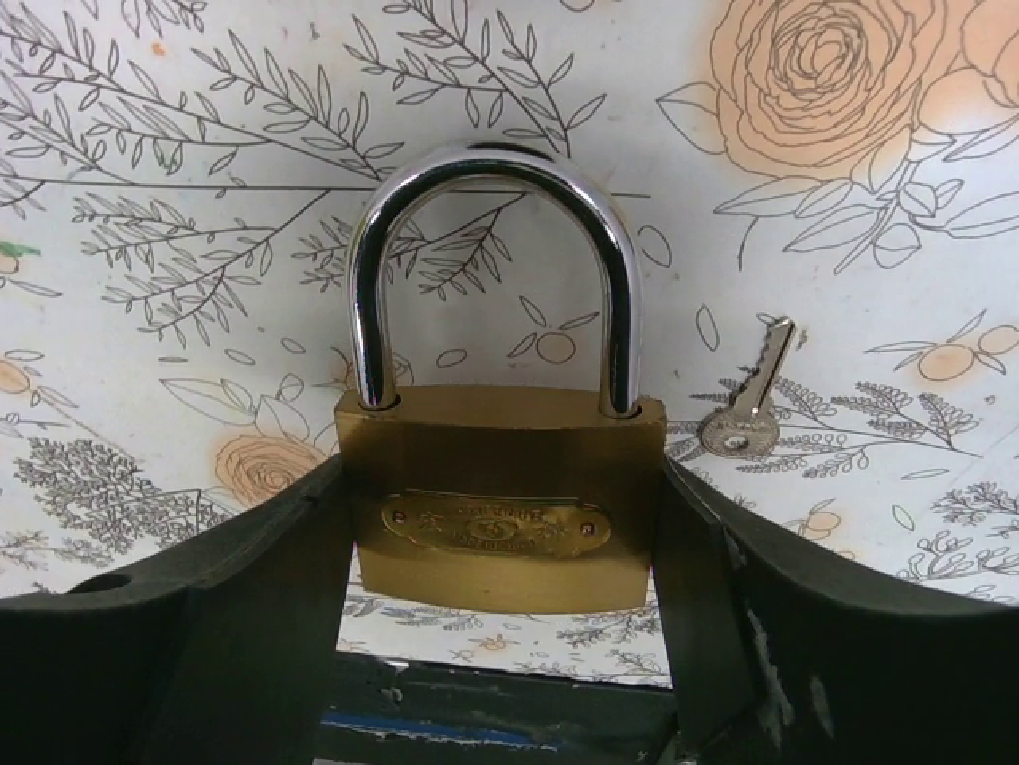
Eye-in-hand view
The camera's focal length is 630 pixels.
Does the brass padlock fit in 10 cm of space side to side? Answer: Yes.
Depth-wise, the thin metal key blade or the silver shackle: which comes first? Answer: The silver shackle.
